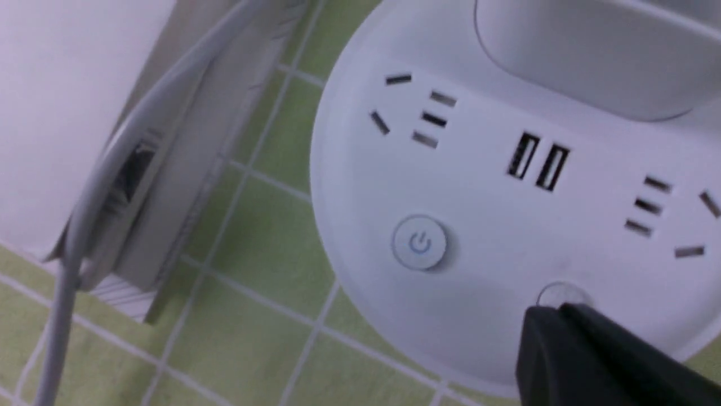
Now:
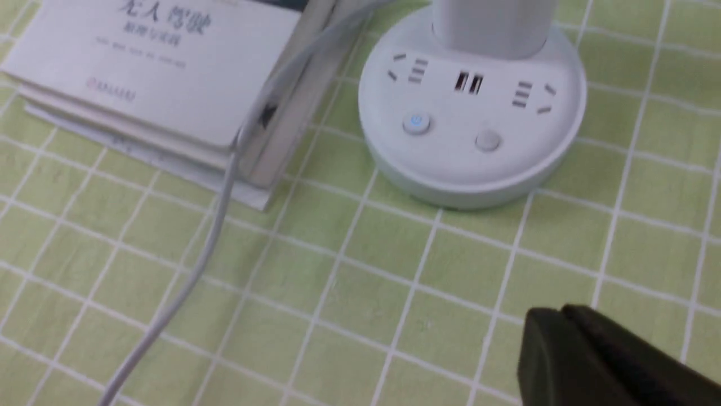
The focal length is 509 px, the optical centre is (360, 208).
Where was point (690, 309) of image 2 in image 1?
out of view
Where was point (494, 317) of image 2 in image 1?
out of view
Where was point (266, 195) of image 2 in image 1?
[147, 298]
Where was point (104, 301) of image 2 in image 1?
out of view
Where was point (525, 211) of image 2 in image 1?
hidden
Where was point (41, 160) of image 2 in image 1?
out of view
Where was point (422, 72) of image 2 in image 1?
[443, 123]
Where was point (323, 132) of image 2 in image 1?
[252, 183]
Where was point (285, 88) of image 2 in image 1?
[168, 113]
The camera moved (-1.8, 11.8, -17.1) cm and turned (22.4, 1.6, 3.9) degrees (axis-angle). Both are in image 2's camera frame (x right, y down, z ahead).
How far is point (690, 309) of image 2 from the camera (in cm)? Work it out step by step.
In image 1: out of view, so can't triangulate
Depth ≈ 28.4 cm
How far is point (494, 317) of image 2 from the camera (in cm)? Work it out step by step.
In image 1: out of view, so can't triangulate
Depth ≈ 29.2 cm
